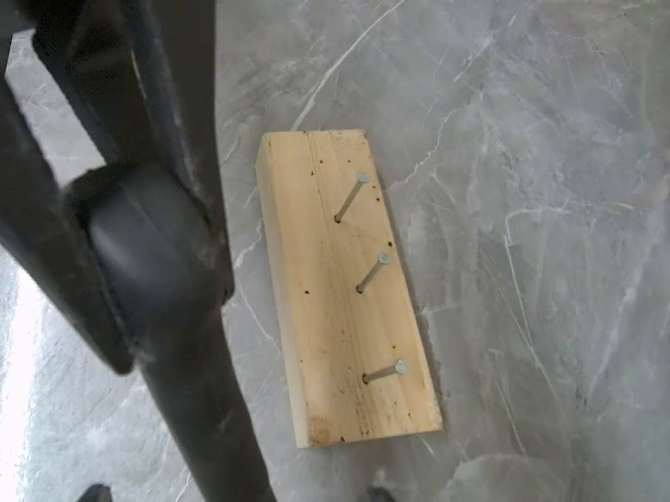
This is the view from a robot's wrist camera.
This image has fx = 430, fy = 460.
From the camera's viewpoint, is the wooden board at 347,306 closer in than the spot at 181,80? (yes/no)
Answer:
no
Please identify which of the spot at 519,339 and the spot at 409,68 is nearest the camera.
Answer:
the spot at 519,339
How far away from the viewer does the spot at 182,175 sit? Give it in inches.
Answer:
3.0in
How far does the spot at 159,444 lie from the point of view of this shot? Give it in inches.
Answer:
9.8in
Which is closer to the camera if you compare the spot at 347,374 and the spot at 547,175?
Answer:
the spot at 347,374
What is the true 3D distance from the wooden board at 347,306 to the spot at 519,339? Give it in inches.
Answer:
5.8in
